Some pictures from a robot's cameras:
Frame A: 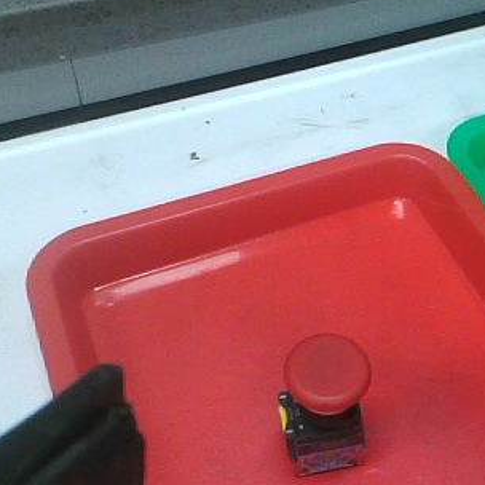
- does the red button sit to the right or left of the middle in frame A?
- right
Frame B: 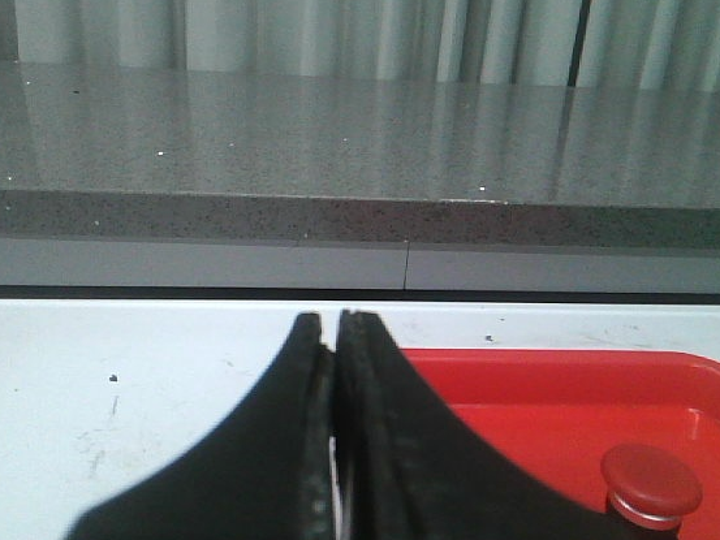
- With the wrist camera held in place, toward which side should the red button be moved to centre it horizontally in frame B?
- left
